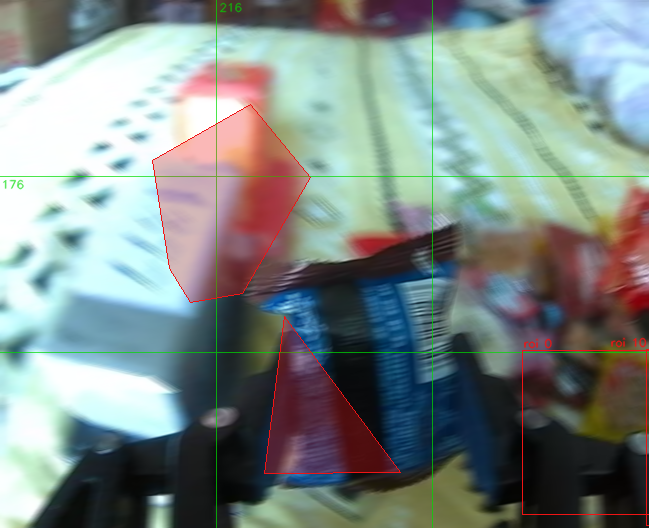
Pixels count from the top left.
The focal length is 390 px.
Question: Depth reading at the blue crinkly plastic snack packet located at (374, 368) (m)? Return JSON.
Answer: {"result_m": 0.099}

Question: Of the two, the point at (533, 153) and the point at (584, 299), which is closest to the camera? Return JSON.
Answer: {"result": "point at (584, 299)"}

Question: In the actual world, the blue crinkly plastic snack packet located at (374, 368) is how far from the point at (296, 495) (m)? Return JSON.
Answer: {"result_m": 0.152}

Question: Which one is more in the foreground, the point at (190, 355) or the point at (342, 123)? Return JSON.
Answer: {"result": "point at (190, 355)"}

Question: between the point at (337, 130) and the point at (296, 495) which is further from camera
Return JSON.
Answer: {"result": "point at (337, 130)"}

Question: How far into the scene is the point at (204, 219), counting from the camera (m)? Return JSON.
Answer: {"result_m": 0.180}

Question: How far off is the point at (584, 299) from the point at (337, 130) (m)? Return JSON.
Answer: {"result_m": 0.408}

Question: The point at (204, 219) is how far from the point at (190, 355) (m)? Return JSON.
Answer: {"result_m": 0.073}

